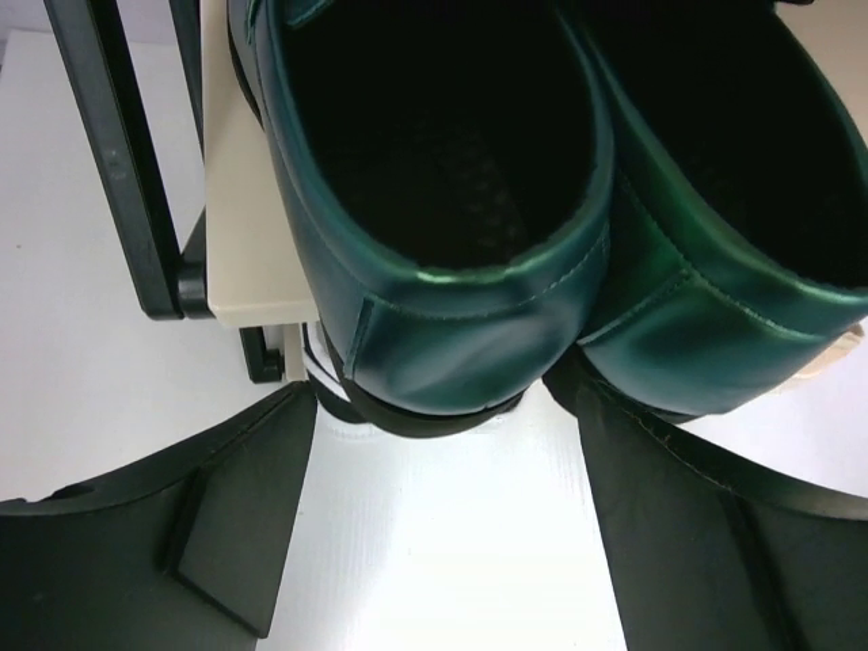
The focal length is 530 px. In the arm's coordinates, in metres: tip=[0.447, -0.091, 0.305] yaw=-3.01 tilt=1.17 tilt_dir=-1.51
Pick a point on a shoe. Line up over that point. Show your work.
Shoe: pixel (465, 292)
Where the gripper would land: (444, 394)
Gap right in the picture: about -0.003 m
Gap up in the picture: about 0.011 m
Picture right, in the arm's axes = (cos(yaw), sin(yaw)) = (cos(-3.01), sin(-3.01)) = (-0.991, -0.131)
Picture up, in the arm's axes = (-sin(yaw), cos(yaw)) = (0.131, -0.991)
Move = gap right * picture right + gap up * picture up = -0.003 * (-0.991, -0.131) + 0.011 * (0.131, -0.991) = (0.004, -0.011) m
Target = tip + move = (0.447, -0.091) + (0.004, -0.011) = (0.451, -0.102) m
Distance to move = sqrt(0.004^2 + (-0.011)^2) = 0.012 m
Lined up to begin with (within 0.02 m)? 0.012 < 0.02, so yes
